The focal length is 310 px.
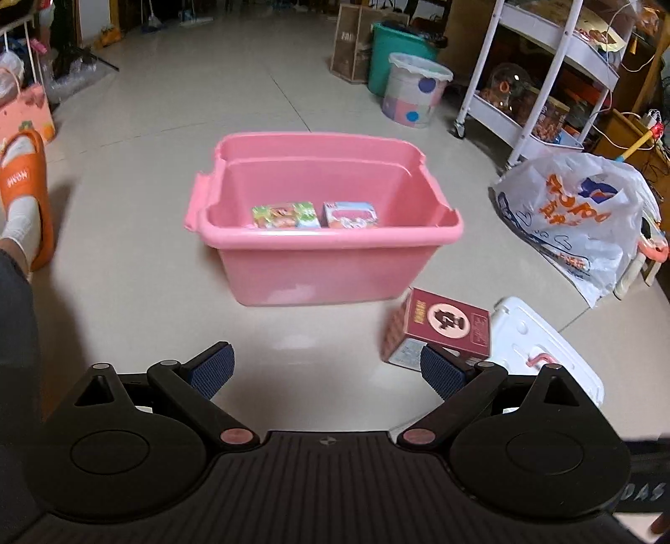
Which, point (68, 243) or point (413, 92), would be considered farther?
point (413, 92)

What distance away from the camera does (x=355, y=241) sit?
11.05 inches

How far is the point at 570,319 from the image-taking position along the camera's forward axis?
460mm

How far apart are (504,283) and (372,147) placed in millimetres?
328

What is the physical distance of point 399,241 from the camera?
11.41 inches

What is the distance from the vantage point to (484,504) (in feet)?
0.12

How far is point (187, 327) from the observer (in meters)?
0.37

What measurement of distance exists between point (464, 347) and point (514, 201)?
412mm

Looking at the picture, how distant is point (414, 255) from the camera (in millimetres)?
341

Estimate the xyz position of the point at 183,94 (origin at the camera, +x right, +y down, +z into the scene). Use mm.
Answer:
(-464, -567, 797)

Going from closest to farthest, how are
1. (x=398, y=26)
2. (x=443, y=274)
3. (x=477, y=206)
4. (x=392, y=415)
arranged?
(x=392, y=415) < (x=443, y=274) < (x=477, y=206) < (x=398, y=26)

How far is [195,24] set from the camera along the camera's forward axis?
1853 millimetres

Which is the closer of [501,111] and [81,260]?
[81,260]

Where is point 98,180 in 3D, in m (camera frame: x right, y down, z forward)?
(-0.498, -0.199, 0.517)

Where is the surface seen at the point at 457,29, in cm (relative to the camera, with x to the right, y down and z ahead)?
(44.9, -84.7, 76.4)

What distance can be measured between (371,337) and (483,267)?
0.26 metres

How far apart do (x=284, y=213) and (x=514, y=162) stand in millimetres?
628

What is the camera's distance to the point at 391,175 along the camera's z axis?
1.435 feet

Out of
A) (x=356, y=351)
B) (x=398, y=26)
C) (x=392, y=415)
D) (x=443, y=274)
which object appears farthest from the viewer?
(x=398, y=26)

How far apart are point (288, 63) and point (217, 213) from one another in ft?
3.67

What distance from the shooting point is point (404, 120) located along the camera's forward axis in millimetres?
789

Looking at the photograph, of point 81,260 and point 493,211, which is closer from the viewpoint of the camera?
point 81,260
